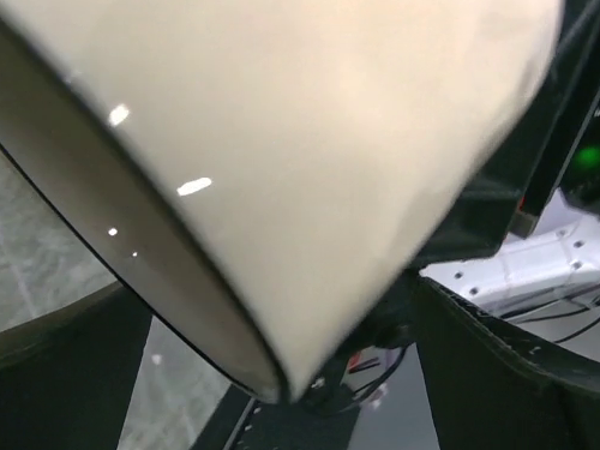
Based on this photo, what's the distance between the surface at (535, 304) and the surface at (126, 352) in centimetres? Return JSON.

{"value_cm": 46.7}

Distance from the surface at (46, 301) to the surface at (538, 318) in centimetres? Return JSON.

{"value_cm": 66.6}

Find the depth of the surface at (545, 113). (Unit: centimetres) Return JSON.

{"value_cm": 15.2}

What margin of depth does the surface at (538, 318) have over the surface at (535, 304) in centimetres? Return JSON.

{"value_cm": 22.4}

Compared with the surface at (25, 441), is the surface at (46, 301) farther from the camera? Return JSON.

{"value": true}

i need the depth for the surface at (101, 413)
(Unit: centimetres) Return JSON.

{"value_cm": 11.2}

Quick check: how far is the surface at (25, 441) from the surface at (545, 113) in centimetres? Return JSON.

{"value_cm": 16.4}

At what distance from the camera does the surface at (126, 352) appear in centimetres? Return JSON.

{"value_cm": 12.8}

